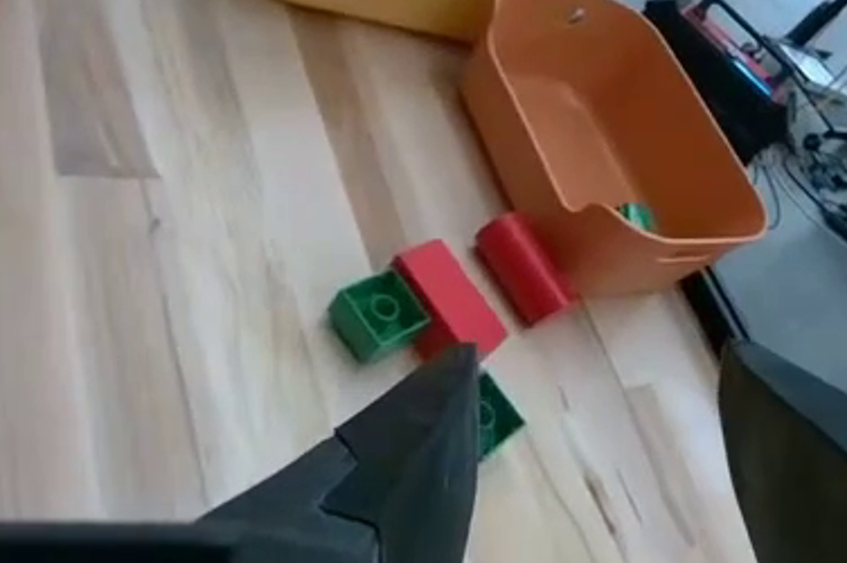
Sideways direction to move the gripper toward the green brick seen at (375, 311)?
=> left
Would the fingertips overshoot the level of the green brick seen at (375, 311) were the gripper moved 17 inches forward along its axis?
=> yes
